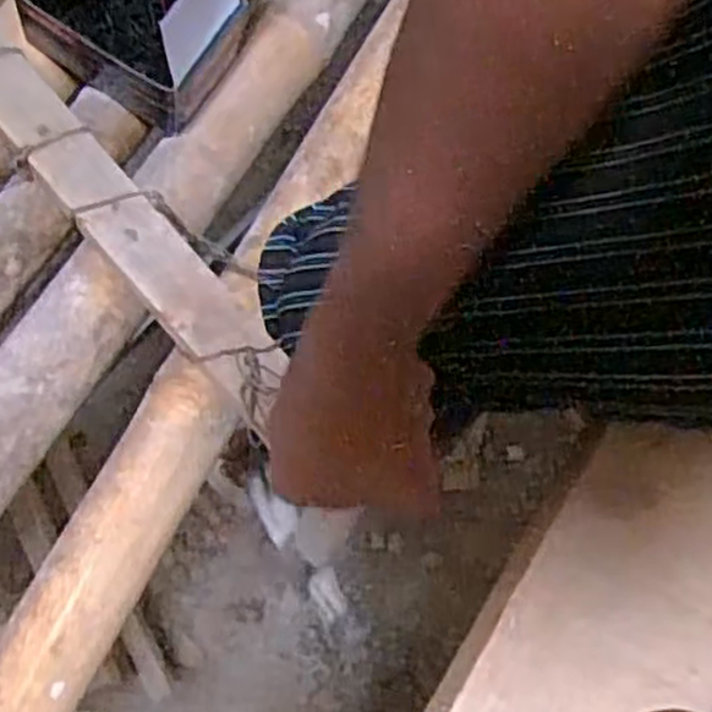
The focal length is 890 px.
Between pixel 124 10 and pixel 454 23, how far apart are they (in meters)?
0.317

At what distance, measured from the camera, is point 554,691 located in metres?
0.458

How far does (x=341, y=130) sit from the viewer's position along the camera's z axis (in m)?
0.572

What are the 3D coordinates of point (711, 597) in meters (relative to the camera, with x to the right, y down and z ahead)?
(0.178, 0.119, 0.470)

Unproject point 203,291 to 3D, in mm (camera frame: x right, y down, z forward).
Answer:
(-89, -38, 514)

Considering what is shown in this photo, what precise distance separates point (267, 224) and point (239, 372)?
4.33 inches

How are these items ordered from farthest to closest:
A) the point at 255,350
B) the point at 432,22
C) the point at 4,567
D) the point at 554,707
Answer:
the point at 4,567 → the point at 255,350 → the point at 554,707 → the point at 432,22

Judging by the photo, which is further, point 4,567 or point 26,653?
point 4,567

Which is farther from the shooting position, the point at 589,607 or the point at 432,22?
the point at 589,607

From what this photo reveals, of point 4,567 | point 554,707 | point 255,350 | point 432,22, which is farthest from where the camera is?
point 4,567

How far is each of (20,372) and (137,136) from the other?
0.561ft

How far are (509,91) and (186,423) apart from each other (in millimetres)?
293

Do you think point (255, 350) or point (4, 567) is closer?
point (255, 350)

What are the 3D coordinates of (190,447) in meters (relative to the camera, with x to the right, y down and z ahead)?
(-0.096, 0.051, 0.522)

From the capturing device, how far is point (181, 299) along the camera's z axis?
0.510 metres

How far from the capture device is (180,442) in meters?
0.521

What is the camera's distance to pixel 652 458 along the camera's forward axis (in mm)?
483

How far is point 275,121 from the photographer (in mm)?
589

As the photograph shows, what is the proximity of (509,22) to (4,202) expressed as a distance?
365 mm

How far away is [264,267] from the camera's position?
543 millimetres

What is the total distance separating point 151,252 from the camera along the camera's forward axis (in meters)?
0.510

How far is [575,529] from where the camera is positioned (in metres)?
0.473

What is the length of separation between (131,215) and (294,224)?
99 millimetres
